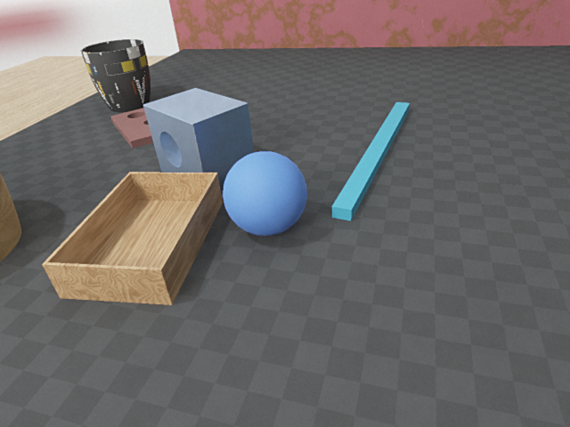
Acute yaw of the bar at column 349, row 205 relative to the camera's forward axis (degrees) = 27
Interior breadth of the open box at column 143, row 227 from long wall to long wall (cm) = 8.0
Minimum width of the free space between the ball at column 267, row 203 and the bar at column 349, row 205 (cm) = 2.6
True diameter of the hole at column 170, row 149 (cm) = 3.7
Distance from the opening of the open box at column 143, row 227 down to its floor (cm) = 2.9
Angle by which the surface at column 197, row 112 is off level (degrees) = 0
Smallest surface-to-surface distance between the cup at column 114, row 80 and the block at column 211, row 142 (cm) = 20.0
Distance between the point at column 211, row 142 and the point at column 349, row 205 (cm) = 13.7
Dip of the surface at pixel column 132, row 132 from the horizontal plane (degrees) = 1
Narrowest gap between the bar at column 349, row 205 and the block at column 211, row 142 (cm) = 10.1
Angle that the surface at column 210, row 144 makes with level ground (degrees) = 90
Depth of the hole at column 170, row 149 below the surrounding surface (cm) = 1.2
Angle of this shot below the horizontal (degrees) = 34
